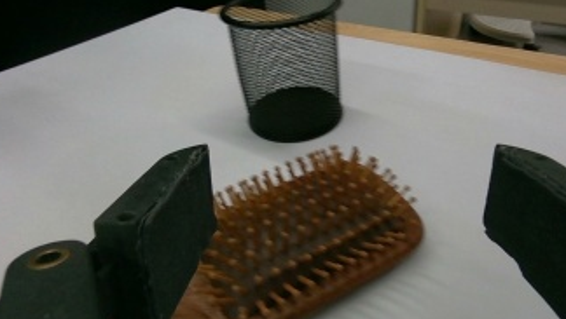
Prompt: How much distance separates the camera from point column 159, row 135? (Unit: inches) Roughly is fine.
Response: 13 inches

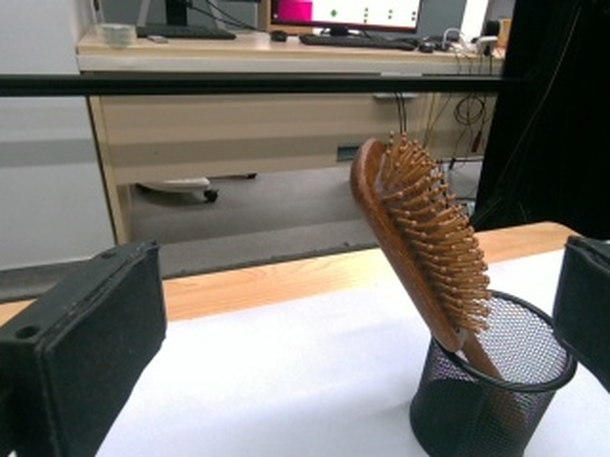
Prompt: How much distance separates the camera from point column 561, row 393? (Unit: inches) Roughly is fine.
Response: 14 inches

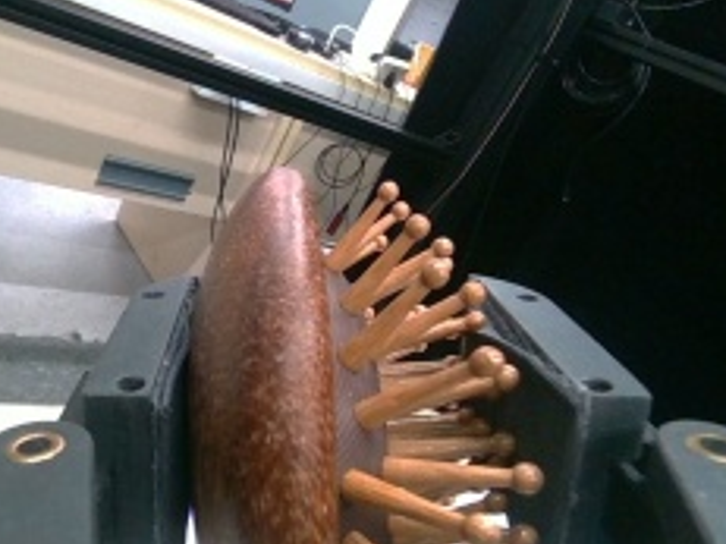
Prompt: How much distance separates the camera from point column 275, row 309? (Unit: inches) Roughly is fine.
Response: 3 inches

